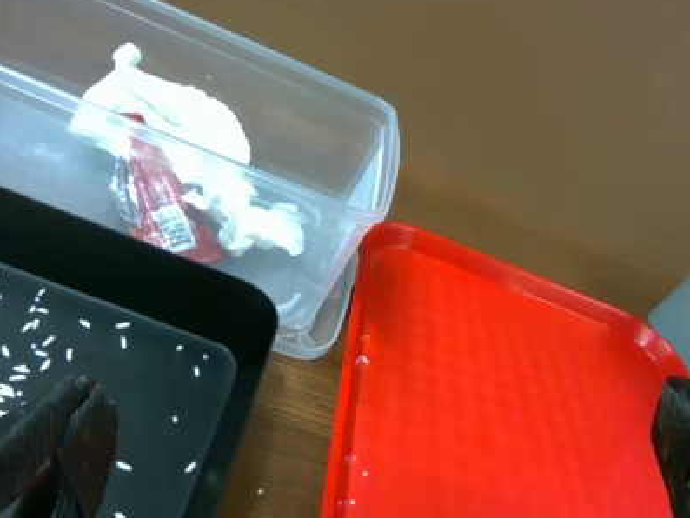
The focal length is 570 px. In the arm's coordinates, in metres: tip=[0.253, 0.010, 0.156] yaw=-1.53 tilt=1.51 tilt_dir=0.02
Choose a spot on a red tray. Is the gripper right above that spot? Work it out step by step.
Red tray: at (506, 372)
Spot straight below the gripper: below the picture
Offset right in the picture ~ 0.167 m
Offset up in the picture ~ 0.219 m
Picture right, in the arm's axes = (cos(yaw), sin(yaw)) = (cos(-1.53), sin(-1.53)) = (0.041, -0.999)
Picture up, in the arm's axes = (-sin(yaw), cos(yaw)) = (0.999, 0.041)
Move = offset right * picture right + offset up * picture up = 0.167 * (0.041, -0.999) + 0.219 * (0.999, 0.041) = (0.226, -0.158) m
Goal = tip + move = (0.253, 0.010) + (0.226, -0.158) = (0.479, -0.148) m
Distance to move = sqrt(0.226**2 + (-0.158)**2) = 0.276 m
Lined up (within 0.02 m)? 0.276 >= 0.02, so no
